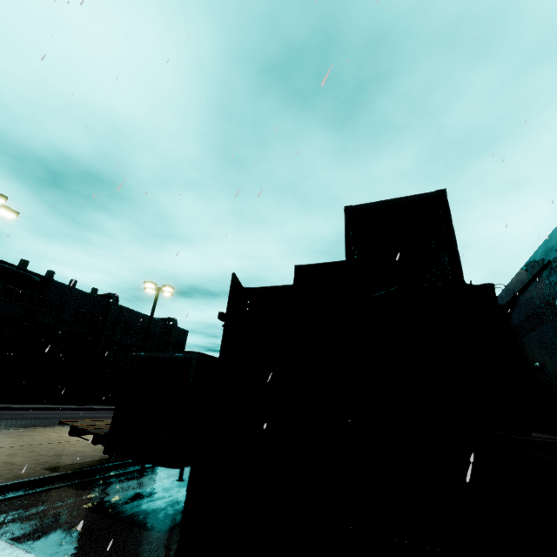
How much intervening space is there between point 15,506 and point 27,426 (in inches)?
647

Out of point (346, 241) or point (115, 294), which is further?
point (115, 294)

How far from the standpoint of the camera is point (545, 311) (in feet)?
48.1

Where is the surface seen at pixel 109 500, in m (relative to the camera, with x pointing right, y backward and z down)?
(-4.82, -7.93, 6.33)

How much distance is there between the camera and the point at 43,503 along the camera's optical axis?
741 cm

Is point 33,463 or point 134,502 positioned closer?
point 134,502

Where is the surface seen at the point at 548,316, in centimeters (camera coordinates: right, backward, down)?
(1394, -1437, 195)

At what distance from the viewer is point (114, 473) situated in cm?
1020

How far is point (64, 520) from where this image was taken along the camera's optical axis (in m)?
6.57

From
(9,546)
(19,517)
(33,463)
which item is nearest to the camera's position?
(9,546)

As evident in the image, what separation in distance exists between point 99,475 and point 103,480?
1.35 feet

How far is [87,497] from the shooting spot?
8047 mm

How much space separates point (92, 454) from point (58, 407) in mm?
27508

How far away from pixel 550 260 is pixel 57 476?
21.8m

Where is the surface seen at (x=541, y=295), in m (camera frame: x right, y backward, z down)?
(14.04, -14.85, 0.91)

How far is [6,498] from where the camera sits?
7.40 meters

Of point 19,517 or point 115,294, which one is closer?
point 19,517

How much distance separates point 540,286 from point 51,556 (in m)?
21.2

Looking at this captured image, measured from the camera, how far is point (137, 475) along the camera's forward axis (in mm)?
10453

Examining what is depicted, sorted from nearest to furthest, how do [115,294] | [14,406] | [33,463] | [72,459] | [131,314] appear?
[33,463] < [72,459] < [14,406] < [115,294] < [131,314]

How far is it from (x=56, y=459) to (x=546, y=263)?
23326 millimetres

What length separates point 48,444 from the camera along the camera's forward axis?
13117 millimetres

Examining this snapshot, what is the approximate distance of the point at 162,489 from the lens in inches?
362
